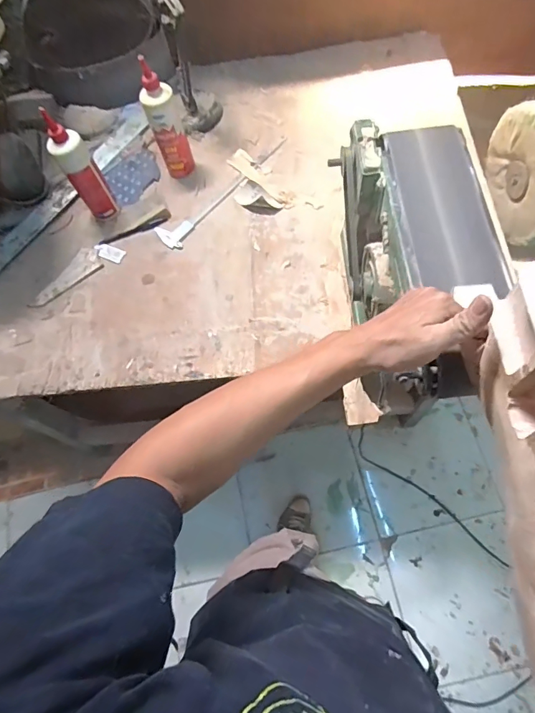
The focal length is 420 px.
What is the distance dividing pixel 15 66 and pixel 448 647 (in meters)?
1.936

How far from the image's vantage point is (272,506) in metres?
1.334

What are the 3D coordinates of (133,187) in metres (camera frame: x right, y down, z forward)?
(-0.308, -0.388, 0.997)

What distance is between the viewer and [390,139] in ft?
2.062

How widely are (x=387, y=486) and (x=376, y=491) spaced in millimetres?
39

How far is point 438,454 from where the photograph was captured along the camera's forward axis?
1.322 metres

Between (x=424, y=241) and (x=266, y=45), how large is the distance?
0.830 m

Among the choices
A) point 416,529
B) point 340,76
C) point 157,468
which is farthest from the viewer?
point 416,529

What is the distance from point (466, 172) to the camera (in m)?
0.572

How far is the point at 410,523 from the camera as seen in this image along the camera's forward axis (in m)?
1.280

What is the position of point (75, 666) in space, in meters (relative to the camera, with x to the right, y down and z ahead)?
(-0.083, 0.135, 0.178)

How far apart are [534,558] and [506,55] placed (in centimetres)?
130.7

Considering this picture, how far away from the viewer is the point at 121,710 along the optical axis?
170 millimetres

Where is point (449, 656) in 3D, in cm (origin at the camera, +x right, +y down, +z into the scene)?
(50.5, 83.0, 112.9)

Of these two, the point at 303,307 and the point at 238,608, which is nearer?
the point at 238,608

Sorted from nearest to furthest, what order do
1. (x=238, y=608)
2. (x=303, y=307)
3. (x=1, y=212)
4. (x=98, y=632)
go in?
1. (x=98, y=632)
2. (x=238, y=608)
3. (x=303, y=307)
4. (x=1, y=212)

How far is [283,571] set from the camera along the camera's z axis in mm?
499

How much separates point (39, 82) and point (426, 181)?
1.088 m

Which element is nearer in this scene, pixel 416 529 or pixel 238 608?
pixel 238 608

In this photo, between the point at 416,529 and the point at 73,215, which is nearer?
the point at 73,215

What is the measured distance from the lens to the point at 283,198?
936 millimetres

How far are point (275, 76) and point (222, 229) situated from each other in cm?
46.4

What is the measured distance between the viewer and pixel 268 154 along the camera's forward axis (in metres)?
0.996
